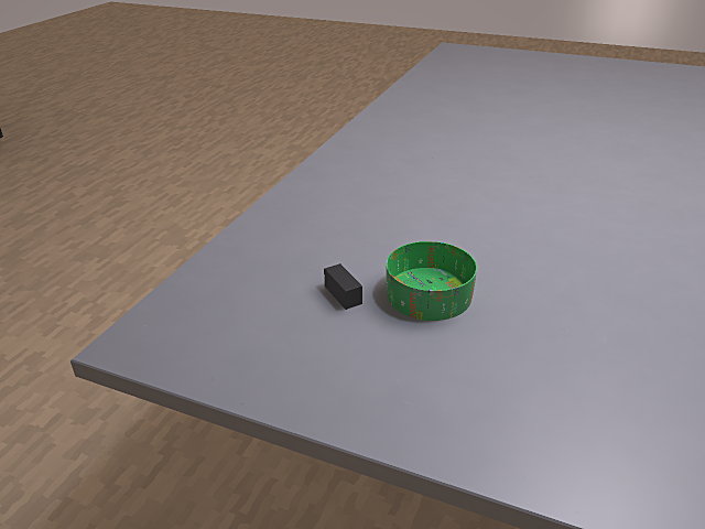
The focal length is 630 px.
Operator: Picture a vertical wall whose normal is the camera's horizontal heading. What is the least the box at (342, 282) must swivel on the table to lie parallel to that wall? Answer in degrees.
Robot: 61 deg
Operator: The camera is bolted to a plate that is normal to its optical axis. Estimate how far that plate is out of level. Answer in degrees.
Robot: 57 deg
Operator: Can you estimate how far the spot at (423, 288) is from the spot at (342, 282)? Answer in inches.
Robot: 4.8 inches
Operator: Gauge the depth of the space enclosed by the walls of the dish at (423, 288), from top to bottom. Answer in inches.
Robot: 1.8 inches
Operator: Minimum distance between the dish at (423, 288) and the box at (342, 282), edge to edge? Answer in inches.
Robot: 1.4 inches
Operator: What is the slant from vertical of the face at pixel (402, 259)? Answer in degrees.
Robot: 2 deg
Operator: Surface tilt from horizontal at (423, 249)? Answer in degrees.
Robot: 89 deg
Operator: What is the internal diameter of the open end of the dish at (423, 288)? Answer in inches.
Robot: 4.8 inches
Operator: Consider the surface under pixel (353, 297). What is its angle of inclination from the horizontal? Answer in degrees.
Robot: 90 deg
